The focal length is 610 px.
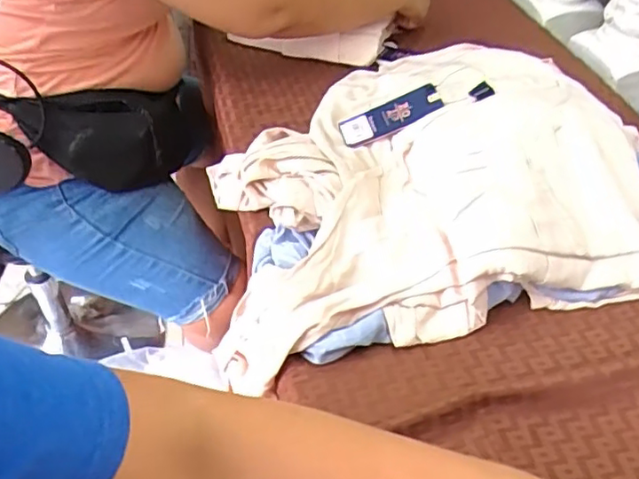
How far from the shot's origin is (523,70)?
75.2 cm

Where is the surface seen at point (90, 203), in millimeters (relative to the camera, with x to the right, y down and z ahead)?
(-304, -48, 803)

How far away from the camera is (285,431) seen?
0.336m

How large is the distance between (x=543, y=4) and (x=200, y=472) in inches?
42.31

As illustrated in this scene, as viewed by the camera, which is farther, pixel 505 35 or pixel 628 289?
pixel 505 35

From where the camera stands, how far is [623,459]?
478 mm

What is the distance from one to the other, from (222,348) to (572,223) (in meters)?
0.356

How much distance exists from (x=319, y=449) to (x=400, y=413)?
165 mm

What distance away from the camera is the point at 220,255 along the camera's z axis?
861 millimetres

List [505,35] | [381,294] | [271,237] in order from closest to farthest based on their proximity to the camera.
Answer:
[381,294] < [271,237] < [505,35]

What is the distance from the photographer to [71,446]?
26.1cm

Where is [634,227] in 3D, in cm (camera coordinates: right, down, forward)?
(30.0, -1.1, 57.9)

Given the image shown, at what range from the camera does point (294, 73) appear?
82.4 cm

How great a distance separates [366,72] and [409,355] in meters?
0.424

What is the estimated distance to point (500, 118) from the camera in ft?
2.130

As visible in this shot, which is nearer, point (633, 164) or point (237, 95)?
point (633, 164)

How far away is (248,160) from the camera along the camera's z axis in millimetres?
640

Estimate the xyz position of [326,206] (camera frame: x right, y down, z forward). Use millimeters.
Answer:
(7, -33, 597)

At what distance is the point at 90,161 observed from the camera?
78.5cm

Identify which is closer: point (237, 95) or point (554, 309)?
point (554, 309)

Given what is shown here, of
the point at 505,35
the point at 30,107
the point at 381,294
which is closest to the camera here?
the point at 381,294

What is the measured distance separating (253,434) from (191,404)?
0.037 m

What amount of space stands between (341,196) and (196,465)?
0.345 metres
